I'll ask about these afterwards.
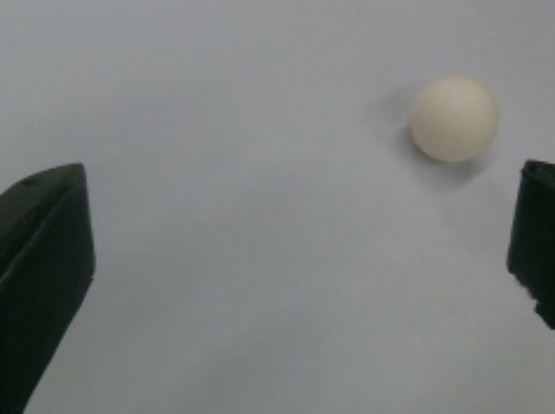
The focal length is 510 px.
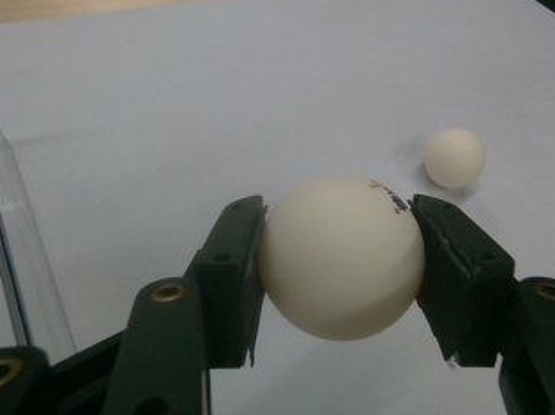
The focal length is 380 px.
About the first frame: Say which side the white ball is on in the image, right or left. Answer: right
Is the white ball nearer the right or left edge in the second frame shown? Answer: right
